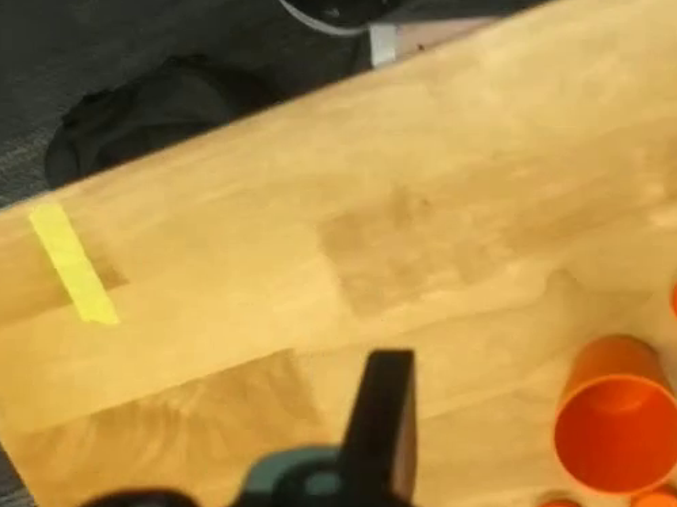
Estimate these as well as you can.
Find the depth of the yellow strip at pixel 76,265. Answer in m.
Answer:
0.69 metres
Is the distance from the camera to the spot at 579,236 smaller than the distance from the camera to the spot at 345,42? Return a boolean.
Answer:
true
What's the as-the-crow-flies distance from the yellow strip at pixel 76,265 to the spot at 194,130 (m)?
Answer:
0.56 metres
